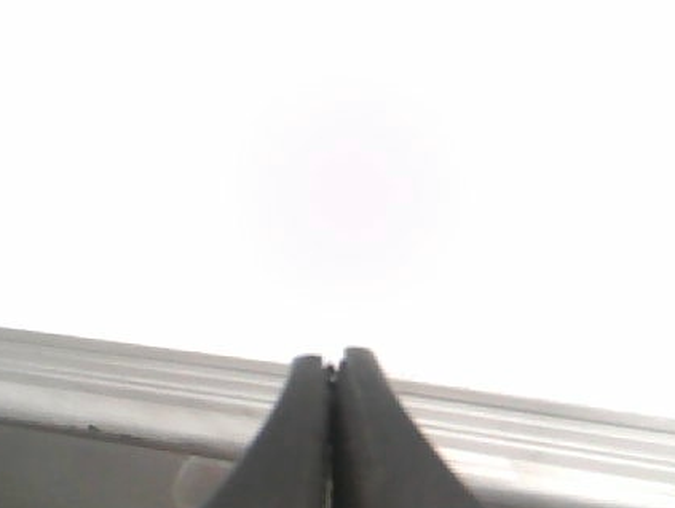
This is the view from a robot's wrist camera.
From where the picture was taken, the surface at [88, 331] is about 0.24 m away.
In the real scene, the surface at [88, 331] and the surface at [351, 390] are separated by 0.16 m, point to point.
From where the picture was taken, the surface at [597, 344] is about 0.21 m away.
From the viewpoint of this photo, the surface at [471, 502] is 0.08 m away.
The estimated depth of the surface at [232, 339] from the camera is 0.23 m.
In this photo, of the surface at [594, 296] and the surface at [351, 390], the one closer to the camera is the surface at [351, 390].
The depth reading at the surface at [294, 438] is 0.09 m.
